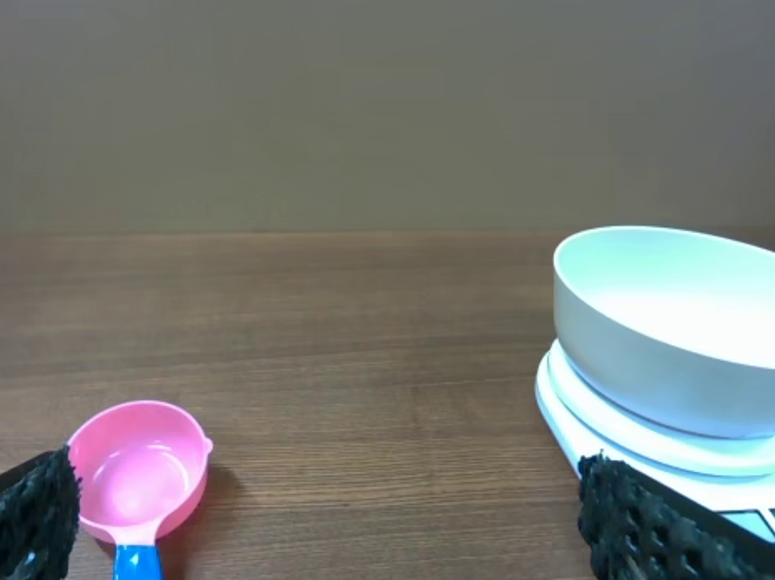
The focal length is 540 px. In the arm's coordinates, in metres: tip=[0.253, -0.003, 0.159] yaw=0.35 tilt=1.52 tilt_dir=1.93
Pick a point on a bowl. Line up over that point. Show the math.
Bowl: pixel (714, 333)
Where the gripper would land: below the image
Gap right in the image ≈ 0.252 m
Gap up in the image ≈ 0.237 m
Image right, in the arm's axes = (cos(yaw), sin(yaw)) = (cos(0.35), sin(0.35)) = (0.939, 0.343)
Image up, in the arm's axes = (-sin(yaw), cos(yaw)) = (-0.343, 0.939)
Move = gap right × image right + gap up × image up = 0.252 × (0.939, 0.343) + 0.237 × (-0.343, 0.939) = (0.155, 0.309) m
Goal = tip + move = (0.253, -0.003) + (0.155, 0.309) = (0.408, 0.306) m
Length of the move = √(0.155² + 0.309²) = 0.346 m
Lined up to begin with (within 0.02 m)? 0.346 ≥ 0.02, so no
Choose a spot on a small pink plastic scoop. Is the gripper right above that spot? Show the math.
Small pink plastic scoop: pixel (142, 447)
Where the gripper would land: below the image
Gap right in the image ≈ -0.110 m
Gap up in the image ≈ 0.155 m
Image right, in the arm's axes = (cos(yaw), sin(yaw)) = (cos(0.35), sin(0.35)) = (0.939, 0.343)
Image up, in the arm's axes = (-sin(yaw), cos(yaw)) = (-0.343, 0.939)
Move = gap right × image right + gap up × image up = -0.110 × (0.939, 0.343) + 0.155 × (-0.343, 0.939) = (-0.156, 0.108) m
Goal = tip + move = (0.253, -0.003) + (-0.156, 0.108) = (0.097, 0.105) m
Length of the move = √((-0.156)² + 0.108²) = 0.190 m
Lined up (within 0.02 m)? 0.190 ≥ 0.02, so no
